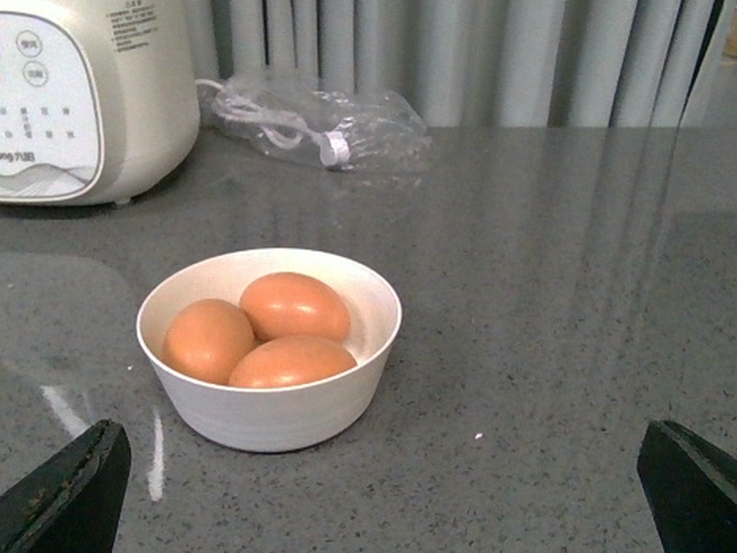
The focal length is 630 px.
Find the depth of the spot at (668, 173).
0.598m

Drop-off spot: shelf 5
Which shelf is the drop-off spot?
Shelf 5.

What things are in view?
A bowl of eggs, a cream appliance, a clear plastic bag with a white cord, a curtain and gripper fingers are on or around a grey counter.

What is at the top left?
A rice cooker-like appliance.

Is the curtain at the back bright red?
No, it's grey.

